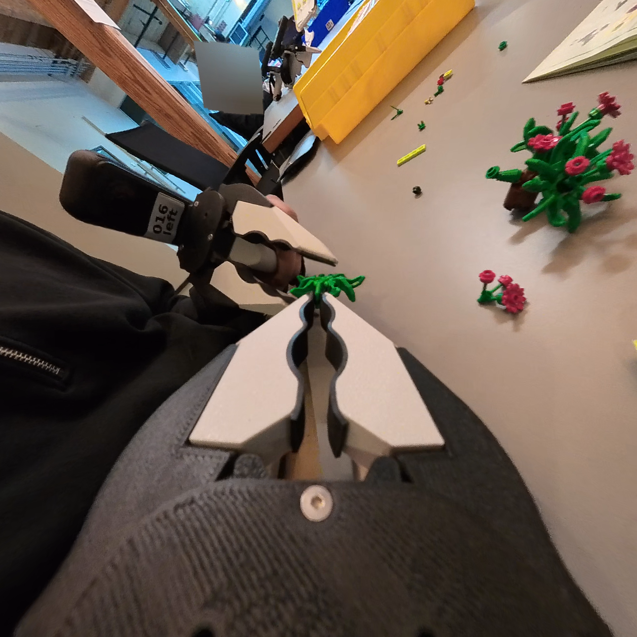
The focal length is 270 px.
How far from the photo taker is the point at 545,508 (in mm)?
99

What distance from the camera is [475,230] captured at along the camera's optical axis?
0.611 ft

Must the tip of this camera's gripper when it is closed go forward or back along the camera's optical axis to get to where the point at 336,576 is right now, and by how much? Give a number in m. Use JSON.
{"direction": "back", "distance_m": 0.111}

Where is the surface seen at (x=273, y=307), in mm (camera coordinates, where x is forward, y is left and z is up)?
(186, 31, 8)

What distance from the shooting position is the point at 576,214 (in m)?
0.14

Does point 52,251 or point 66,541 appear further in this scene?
point 52,251

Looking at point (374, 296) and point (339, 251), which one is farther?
point (339, 251)

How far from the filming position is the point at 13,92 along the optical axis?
3.28 m

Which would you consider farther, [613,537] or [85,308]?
[85,308]

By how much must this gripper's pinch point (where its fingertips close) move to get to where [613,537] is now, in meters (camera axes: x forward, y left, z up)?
(-0.067, -0.095, -0.085)

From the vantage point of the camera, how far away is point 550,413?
0.365ft

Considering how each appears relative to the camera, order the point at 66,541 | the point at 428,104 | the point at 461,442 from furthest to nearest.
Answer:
the point at 428,104 > the point at 66,541 > the point at 461,442

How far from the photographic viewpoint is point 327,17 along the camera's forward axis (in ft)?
4.99

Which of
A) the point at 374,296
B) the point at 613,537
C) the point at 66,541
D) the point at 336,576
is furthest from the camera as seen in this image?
the point at 374,296

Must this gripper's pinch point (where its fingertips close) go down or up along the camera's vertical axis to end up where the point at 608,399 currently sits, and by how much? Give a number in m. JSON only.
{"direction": "down", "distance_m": 0.046}

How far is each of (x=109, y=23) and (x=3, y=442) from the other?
2197 mm

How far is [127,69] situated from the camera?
1.41 metres

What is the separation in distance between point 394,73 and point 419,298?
0.46m

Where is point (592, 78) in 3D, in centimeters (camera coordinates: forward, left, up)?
(18.7, -19.1, 16.8)

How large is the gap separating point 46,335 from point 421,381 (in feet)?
0.91

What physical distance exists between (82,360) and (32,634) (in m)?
0.24

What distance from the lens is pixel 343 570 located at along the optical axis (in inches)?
1.66

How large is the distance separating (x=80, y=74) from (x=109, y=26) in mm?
5026

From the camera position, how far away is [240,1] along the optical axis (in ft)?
14.54

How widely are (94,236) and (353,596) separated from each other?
4437 millimetres

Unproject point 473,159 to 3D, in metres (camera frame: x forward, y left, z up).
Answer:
(0.226, -0.131, 0.134)

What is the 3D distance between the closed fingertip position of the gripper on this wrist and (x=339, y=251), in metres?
0.16
